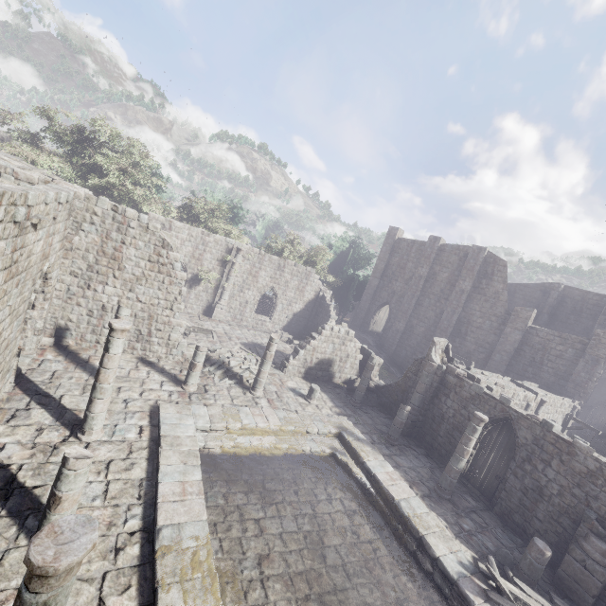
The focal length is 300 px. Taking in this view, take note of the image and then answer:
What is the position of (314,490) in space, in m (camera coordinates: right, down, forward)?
(0.44, 6.97, 11.24)

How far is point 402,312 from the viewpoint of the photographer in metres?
31.3

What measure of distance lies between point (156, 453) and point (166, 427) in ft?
3.24

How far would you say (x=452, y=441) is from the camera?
16016mm

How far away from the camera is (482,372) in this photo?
1873 cm

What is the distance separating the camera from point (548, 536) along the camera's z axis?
11.9 metres

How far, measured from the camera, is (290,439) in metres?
13.8

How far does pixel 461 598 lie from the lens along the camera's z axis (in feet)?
29.1

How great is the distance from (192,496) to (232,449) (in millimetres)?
3381

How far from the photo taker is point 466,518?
12.4m

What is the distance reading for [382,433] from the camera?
1700 centimetres

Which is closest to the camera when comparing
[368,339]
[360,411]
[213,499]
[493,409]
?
[213,499]

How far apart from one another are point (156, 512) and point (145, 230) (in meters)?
11.5

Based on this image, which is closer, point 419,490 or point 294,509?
point 294,509

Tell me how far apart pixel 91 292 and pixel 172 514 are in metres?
10.7

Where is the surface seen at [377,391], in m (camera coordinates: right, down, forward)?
(5.22, 6.21, 21.27)

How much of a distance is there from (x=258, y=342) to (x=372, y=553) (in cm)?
1672

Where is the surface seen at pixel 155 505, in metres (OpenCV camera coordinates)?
(-3.92, 5.38, 8.07)

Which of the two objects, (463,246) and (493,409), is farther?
(463,246)

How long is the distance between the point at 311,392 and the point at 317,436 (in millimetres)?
3114

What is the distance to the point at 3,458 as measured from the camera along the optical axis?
8.09 m

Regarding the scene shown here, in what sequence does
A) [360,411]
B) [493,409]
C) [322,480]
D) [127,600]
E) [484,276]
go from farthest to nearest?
[484,276] → [360,411] → [493,409] → [322,480] → [127,600]

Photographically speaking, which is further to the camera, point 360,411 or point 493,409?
point 360,411
